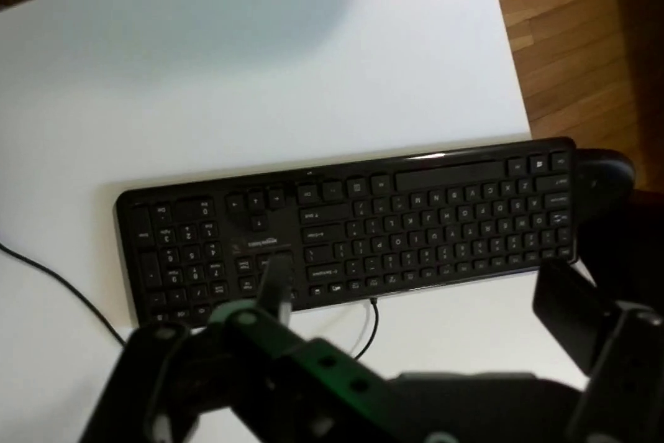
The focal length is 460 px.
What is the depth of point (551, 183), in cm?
46.6
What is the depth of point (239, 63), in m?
0.405
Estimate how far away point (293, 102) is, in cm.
42.1
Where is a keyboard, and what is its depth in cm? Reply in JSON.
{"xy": [397, 224], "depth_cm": 44.6}
